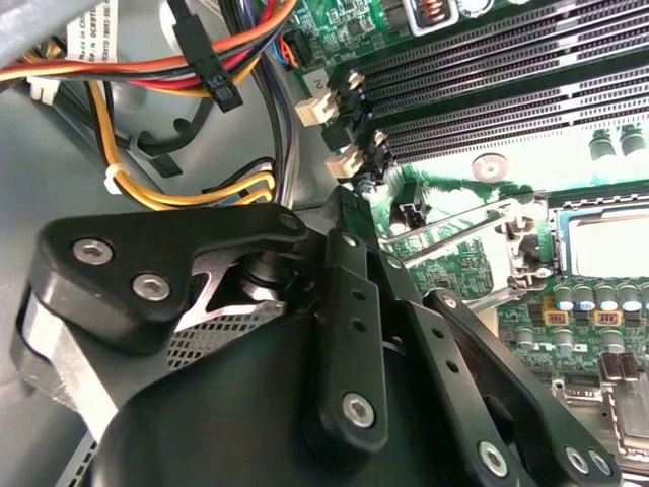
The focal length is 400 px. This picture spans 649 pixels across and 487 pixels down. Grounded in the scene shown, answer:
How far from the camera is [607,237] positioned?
5.20 inches

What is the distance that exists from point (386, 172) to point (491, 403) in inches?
2.90

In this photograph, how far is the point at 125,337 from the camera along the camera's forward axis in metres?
0.07

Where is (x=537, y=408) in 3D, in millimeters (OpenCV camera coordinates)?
(48, 37, 89)

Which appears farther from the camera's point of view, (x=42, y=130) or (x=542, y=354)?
(x=542, y=354)

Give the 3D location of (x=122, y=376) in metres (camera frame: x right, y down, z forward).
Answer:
(-0.034, 0.023, 0.067)

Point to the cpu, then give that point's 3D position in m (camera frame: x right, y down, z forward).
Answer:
[609, 237], at (0.095, -0.001, 0.132)

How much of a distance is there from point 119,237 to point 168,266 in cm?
1.1

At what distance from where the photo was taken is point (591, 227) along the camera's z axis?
0.429 feet

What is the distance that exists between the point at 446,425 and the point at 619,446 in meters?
0.19

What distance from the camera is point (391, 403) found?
77mm

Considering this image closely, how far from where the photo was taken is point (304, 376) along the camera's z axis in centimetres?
7.3

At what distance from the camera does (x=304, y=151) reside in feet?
0.52

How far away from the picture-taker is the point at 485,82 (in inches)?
4.13

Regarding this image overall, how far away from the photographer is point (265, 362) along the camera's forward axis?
7.2 centimetres

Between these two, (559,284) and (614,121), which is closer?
(614,121)

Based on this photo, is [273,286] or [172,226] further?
[273,286]

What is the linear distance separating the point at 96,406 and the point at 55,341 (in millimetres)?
15
